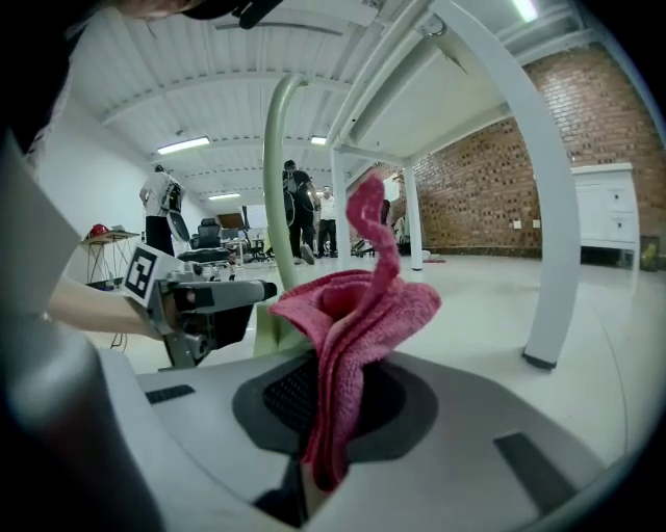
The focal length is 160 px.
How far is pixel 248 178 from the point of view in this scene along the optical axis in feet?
14.728

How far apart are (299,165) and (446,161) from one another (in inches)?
159.59

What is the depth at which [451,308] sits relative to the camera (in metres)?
0.330

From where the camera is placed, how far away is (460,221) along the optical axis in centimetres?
193.5

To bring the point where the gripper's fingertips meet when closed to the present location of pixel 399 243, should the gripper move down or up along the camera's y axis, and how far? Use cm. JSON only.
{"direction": "up", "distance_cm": 43.0}

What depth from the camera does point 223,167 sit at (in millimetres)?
3567

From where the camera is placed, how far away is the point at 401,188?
8.330 feet

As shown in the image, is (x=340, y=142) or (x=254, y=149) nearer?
(x=340, y=142)

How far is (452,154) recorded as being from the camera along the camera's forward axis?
1788mm

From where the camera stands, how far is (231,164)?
3.534m

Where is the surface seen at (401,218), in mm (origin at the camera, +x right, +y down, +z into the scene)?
(1054, -783, 2434)

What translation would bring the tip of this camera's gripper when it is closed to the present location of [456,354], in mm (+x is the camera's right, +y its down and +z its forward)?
(172, 71, 63)

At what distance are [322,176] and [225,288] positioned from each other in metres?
6.041

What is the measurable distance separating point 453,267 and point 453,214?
1670 mm

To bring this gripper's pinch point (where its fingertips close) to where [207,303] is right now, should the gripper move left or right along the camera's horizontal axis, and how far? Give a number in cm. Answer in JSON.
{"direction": "left", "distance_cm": 12.1}

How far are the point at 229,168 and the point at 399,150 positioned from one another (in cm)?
516.9

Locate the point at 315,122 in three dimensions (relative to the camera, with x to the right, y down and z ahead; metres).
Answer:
(-0.447, -2.983, 2.556)

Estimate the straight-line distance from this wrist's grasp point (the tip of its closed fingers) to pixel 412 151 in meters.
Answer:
1.080

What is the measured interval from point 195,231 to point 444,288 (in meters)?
6.519

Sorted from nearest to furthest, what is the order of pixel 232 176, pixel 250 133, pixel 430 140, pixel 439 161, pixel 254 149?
pixel 430 140 < pixel 439 161 < pixel 250 133 < pixel 254 149 < pixel 232 176

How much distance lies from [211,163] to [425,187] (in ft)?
17.404

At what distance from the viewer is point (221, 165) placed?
3.427 metres

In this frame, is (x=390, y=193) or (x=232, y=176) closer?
(x=390, y=193)

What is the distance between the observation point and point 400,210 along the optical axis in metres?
3.072

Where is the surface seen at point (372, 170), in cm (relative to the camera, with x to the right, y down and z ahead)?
(93.8, -258.4, 382.7)

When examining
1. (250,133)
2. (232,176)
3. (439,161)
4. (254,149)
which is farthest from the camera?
(232,176)

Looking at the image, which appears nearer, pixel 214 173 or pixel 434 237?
pixel 434 237
